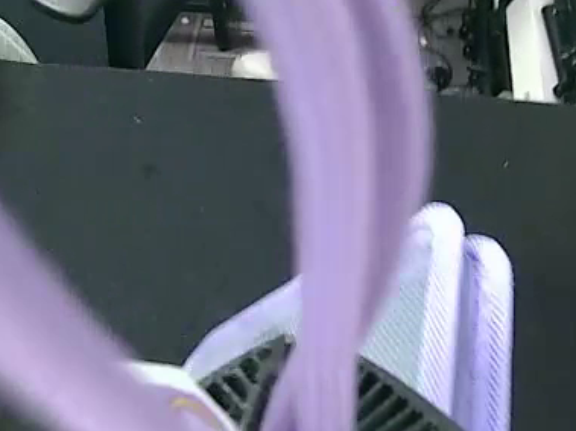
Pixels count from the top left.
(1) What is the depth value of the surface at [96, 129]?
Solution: The camera is 44.1 centimeters from the surface at [96, 129].
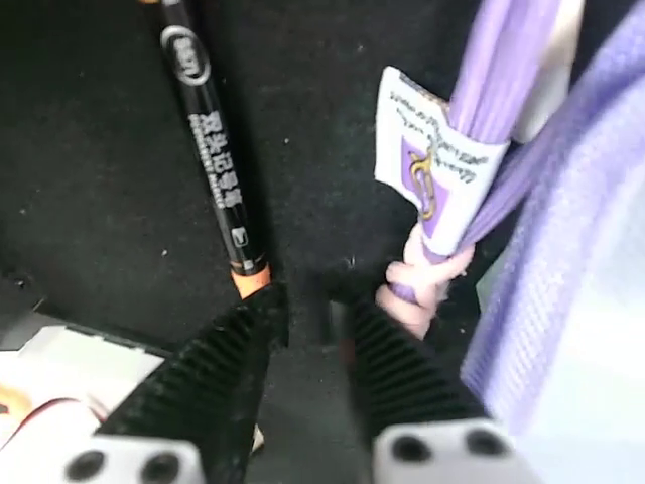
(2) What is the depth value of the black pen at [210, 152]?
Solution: The camera is 10.9 centimeters from the black pen at [210, 152].
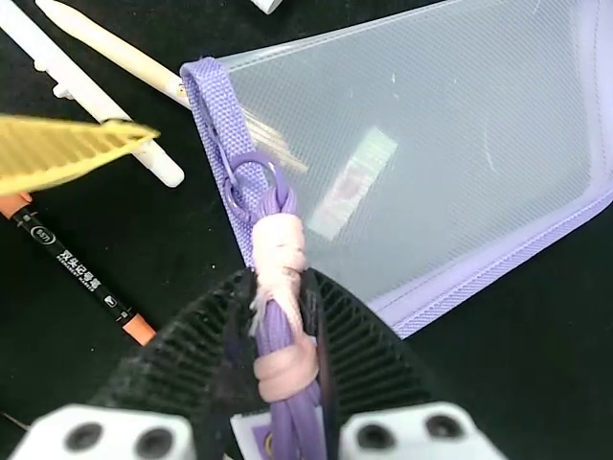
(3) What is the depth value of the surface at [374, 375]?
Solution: The camera is 9.2 centimeters from the surface at [374, 375].
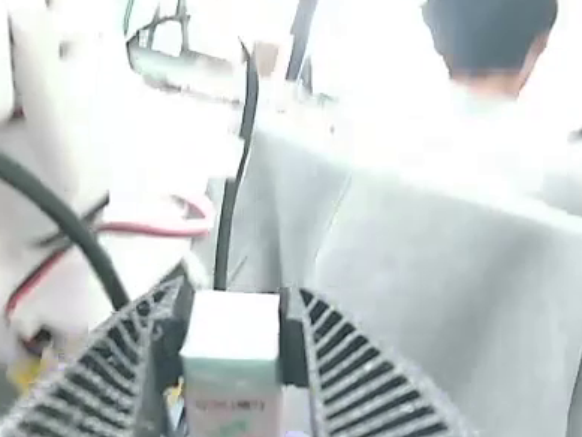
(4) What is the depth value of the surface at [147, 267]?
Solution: The camera is 18.8 centimeters from the surface at [147, 267].
